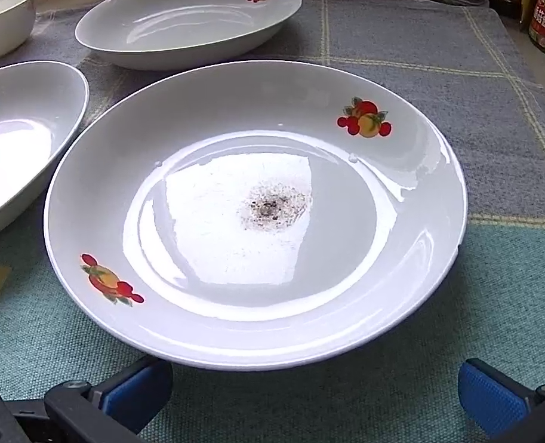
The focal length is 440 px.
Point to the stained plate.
255,211

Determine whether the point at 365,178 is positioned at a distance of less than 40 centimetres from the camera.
yes

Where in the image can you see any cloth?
541,277

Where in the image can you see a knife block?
I can't find the knife block in this picture.

